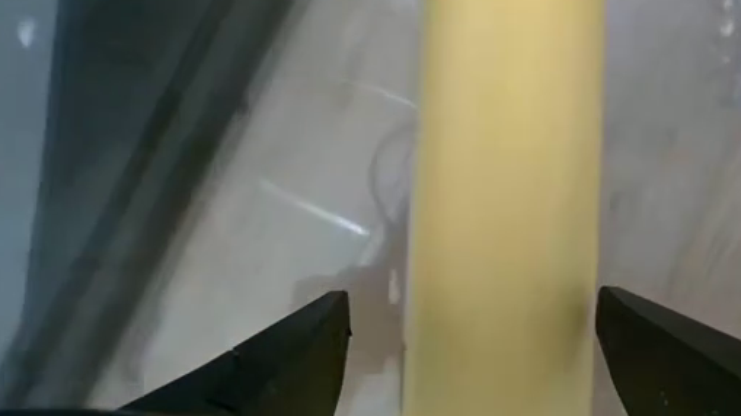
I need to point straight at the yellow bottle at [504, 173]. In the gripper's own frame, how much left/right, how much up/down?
0.9 cm to the right and 2.6 cm up
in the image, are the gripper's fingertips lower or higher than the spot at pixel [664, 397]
higher
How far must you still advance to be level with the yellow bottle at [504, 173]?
1.8 cm
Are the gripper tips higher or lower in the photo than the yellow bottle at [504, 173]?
lower
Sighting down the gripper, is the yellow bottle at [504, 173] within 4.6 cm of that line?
yes
